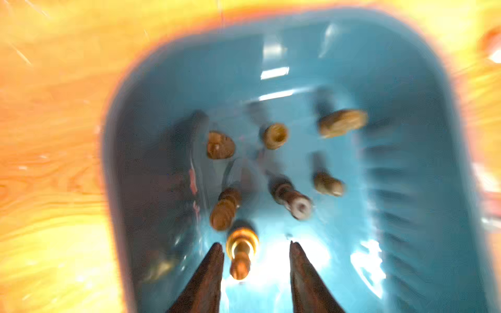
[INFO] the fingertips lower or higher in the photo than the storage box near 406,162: Lower.
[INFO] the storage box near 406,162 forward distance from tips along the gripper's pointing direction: 3.5 centimetres.
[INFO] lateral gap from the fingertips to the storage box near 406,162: 9.8 centimetres to the right.
